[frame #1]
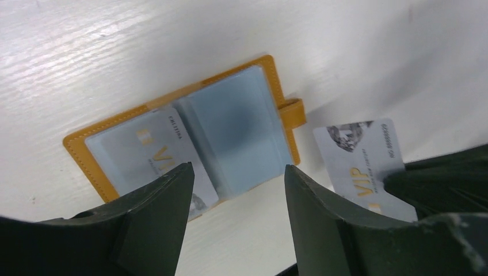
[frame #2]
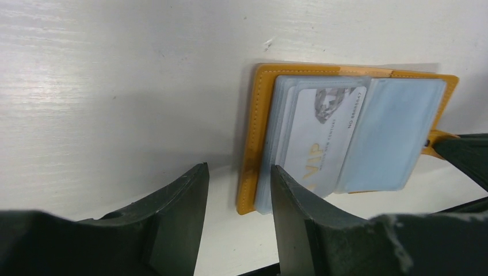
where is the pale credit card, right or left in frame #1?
right
